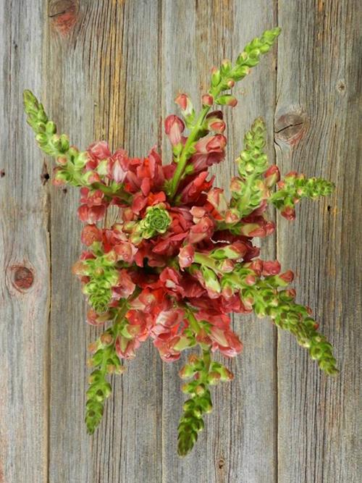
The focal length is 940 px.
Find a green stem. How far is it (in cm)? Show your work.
Pixel: (190, 143)
Edge pixels: (169, 197), (220, 82)
Size in pixels = sqrt((220 - 169)^2 + (197 - 82)^2) = 126 px
Physical size ≈ 10.4 cm
Distance from the camera = focal length * physical size / size in pixels = 940 * 10.4 / 126 = 77.6 cm
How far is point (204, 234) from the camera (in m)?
0.768
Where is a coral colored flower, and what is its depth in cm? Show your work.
Pixel: (195, 188)
Edge pixels: (181, 201), (213, 176)
Size in pixels = sqrt((213 - 181)^2 + (201 - 176)^2) = 41 px
Physical size ≈ 3.5 cm
Distance from the camera = focal length * physical size / size in pixels = 940 * 3.5 / 41 = 80.2 cm
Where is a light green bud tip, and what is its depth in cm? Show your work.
Pixel: (155, 221)
Edge pixels: (143, 237), (164, 208)
Size in pixels = sqrt((164 - 143)^2 + (237 - 208)^2) = 36 px
Physical size ≈ 2.8 cm
Distance from the camera = focal length * physical size / size in pixels = 940 * 2.8 / 36 = 73.1 cm
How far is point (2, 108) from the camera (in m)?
1.030
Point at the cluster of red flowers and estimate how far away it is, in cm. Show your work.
Pixel: (181, 243)
Edge pixels: (178, 95), (187, 452)
Size in pixels = sqrt((187 - 178)^2 + (452 - 95)^2) = 357 px
Physical size ≈ 29.5 cm
Distance from the camera = focal length * physical size / size in pixels = 940 * 29.5 / 357 = 77.7 cm
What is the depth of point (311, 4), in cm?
98.4
